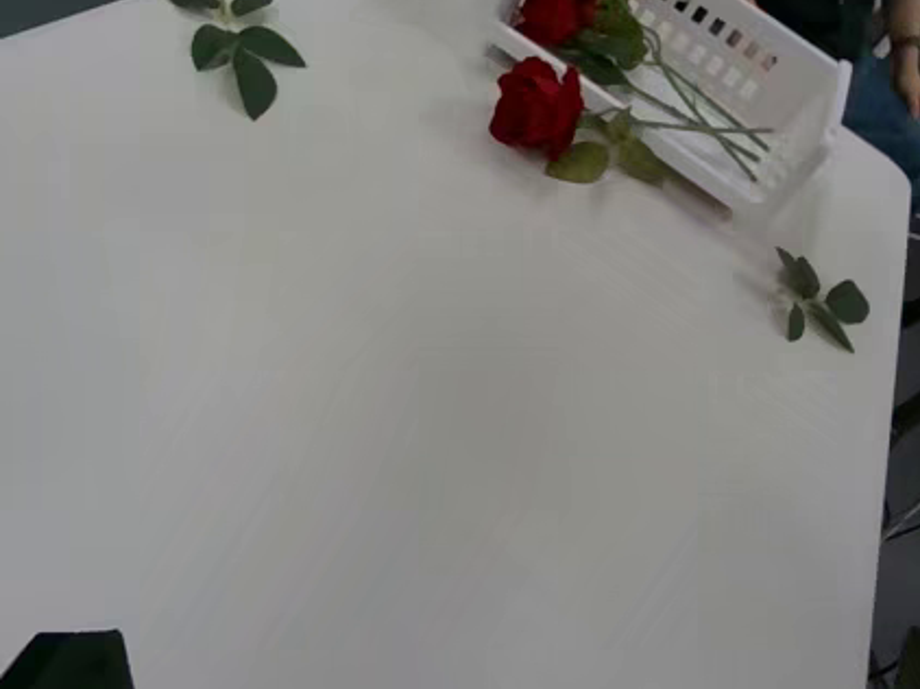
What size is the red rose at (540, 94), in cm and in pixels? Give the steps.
Real size ≈ 7.5 cm
Edges: (524, 146), (550, 66)
Apparent size = √((550 - 524)² + (146 - 66)²) = 84 px
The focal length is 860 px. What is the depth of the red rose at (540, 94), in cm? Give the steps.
Distance from the camera = focal length · real size / apparent size = 860 · 7.5 / 84 = 76.8 cm
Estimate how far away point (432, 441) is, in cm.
52.4
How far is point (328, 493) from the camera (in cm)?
47.0
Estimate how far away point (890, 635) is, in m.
1.696
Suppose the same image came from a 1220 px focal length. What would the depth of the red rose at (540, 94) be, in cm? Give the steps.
Distance from the camera = focal length · real size / apparent size = 1220 · 7.5 / 84 = 108.9 cm
